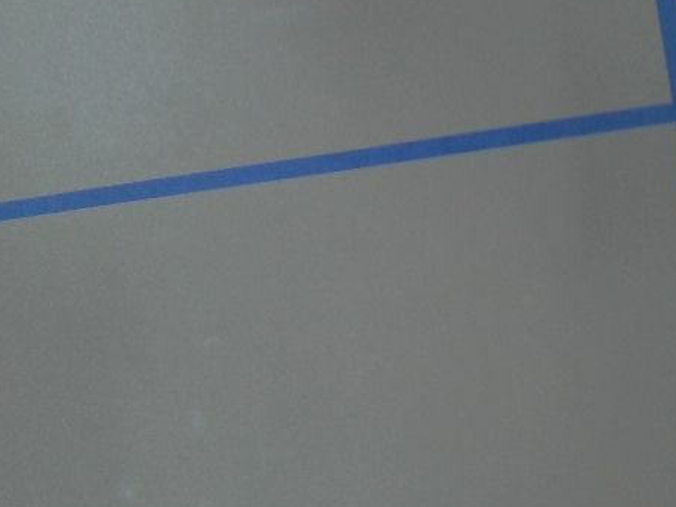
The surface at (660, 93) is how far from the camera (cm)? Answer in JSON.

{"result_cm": 33.9}

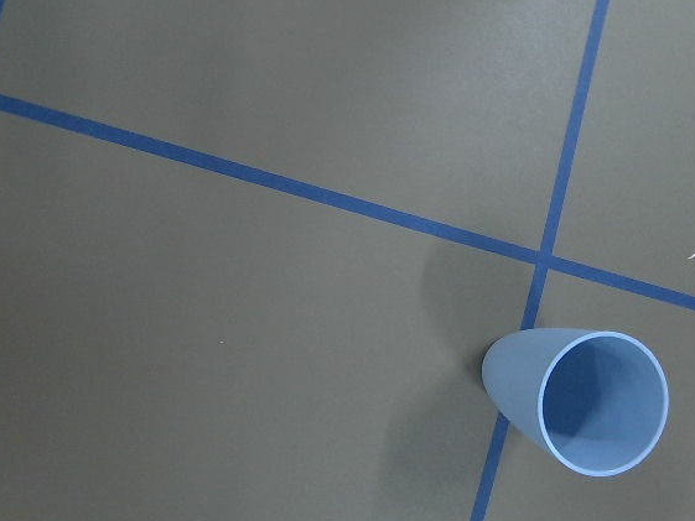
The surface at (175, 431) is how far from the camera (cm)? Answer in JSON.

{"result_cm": 37.7}

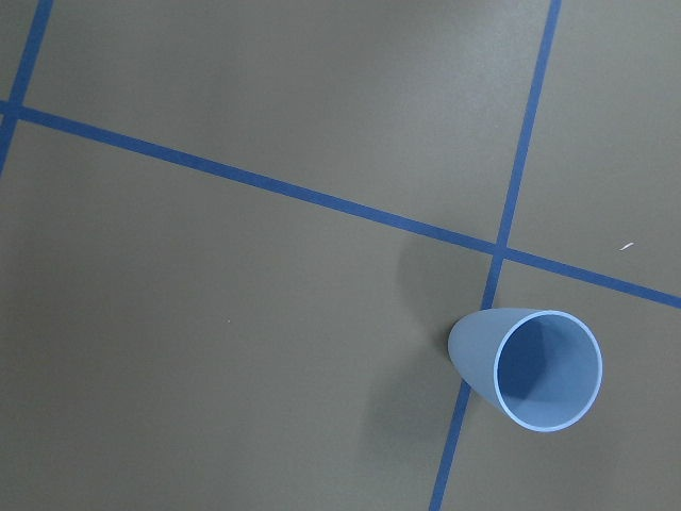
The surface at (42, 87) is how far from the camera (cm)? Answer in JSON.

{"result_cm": 36.8}

